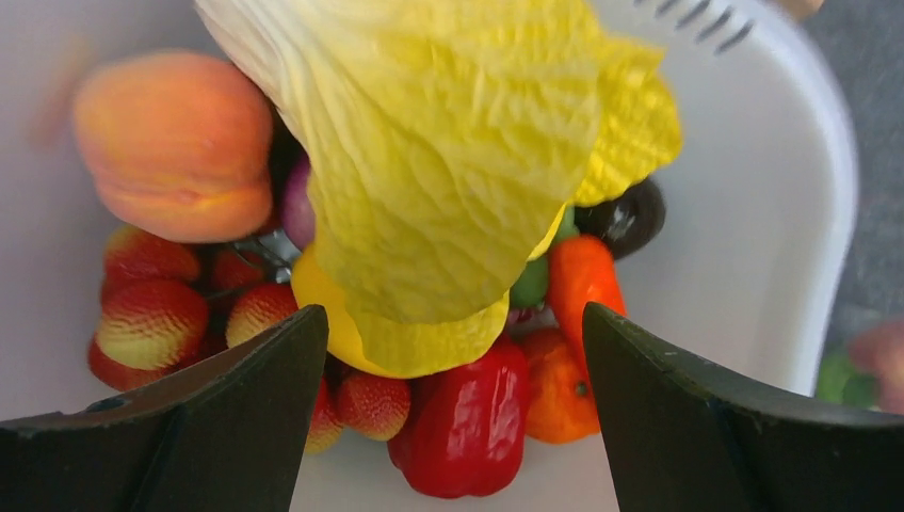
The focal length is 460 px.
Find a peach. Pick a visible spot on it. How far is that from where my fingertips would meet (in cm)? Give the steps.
Where the fingertips would meet: pixel (453, 315), depth ≈ 14.9 cm
Peach: pixel (171, 111), depth ≈ 16.1 cm
Ahead = object depth − fingertip depth = 16.1 − 14.9 = 1.2 cm
Right of the fingertips ≈ -10.0 cm
Down from the fingertips ≈ -7.0 cm
Distance = √(ahead² + right² + down²) = √(1.2² + (-10.0)² + (-7.0)²) = 12.3 cm
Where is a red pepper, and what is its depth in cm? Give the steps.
Pixel: (456, 448)
Opposite edges: (396, 467), (528, 398)
Size in pixels = √((528 − 396)² + (467 − 398)²) = 149 px
Physical size ≈ 7.7 cm
Distance = focal length × physical size ÷ size in pixels = 460 × 7.7 ÷ 149 = 23.8 cm
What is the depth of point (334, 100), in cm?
12.5
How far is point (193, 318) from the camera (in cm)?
18.7
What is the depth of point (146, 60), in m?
0.17
